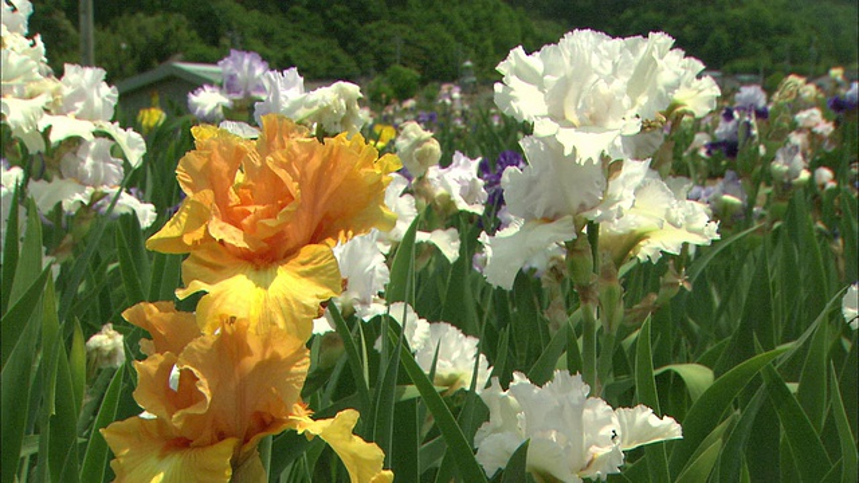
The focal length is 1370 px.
[request] How much distance lies between the yellow bloom with orange edges at pixel (273, 220) and the green leaf at pixel (717, 404), point to point? In metres, please.
[reply] 0.423
[request] What's the camera's distance to the ruffled petal at pixel (262, 289)? In metres, please.
[reply] 0.742
[request] Checking: how far is the purple iris flower at pixel (497, 173) from my camera right now? In metres, please.
[reply] 2.042
[request] The clump of white flowers at pixel (603, 89) and the yellow bloom with orange edges at pixel (273, 220): which is further from the camera?
[reply] clump of white flowers
[request] Give the 3D distance separating point (657, 201) and the purple iris flower at pixel (497, 173). In metres, please.
[reply] 1.108
